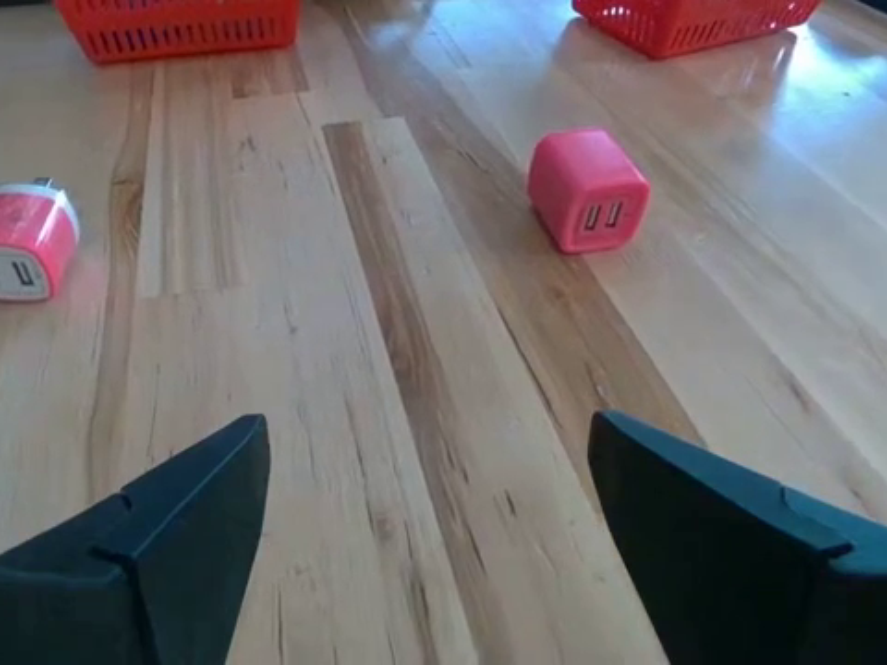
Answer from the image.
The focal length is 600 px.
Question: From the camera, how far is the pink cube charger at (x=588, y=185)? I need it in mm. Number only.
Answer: 220

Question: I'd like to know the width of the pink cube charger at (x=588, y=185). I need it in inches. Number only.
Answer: 1.6

